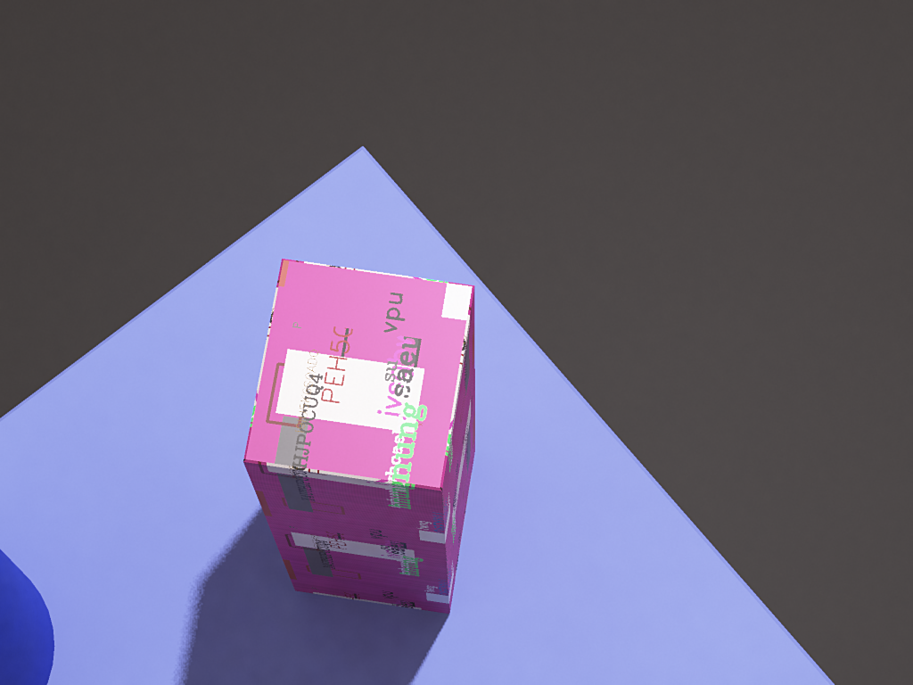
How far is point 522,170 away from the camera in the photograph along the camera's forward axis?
1.765 metres

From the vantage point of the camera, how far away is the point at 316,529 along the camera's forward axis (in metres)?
0.807

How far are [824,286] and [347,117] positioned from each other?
0.415m

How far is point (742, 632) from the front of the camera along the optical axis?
0.924m

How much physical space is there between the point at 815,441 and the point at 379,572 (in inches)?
34.79

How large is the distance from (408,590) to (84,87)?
3.274 ft

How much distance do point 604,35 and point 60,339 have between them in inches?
20.36

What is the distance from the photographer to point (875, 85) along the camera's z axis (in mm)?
1786

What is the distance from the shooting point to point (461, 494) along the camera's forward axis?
87.3 centimetres

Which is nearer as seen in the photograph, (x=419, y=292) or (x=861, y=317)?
(x=419, y=292)

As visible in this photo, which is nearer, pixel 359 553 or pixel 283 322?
pixel 283 322

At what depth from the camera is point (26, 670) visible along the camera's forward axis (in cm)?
87.9

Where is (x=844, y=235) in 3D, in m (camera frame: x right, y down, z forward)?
(0.315, -0.087, 1.744)

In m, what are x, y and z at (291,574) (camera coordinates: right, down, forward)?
(-0.069, 0.097, 0.898)

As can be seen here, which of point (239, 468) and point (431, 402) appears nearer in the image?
point (431, 402)

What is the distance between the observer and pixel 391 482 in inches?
28.39

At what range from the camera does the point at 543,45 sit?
1799 millimetres
